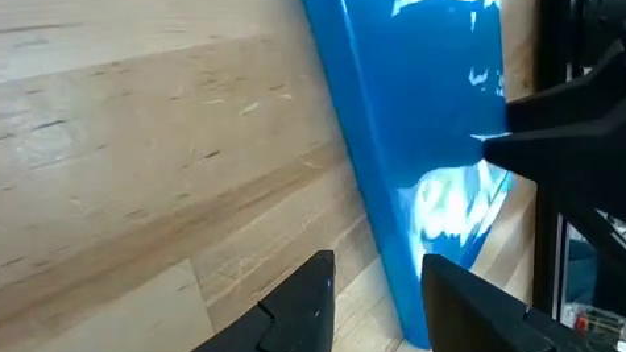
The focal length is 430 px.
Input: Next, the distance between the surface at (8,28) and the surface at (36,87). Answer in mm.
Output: 9 mm
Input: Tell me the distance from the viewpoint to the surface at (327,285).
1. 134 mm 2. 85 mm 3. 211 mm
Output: 2
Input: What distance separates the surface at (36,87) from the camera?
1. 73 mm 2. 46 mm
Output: 1
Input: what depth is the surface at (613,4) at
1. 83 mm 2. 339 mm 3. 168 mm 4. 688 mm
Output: 2
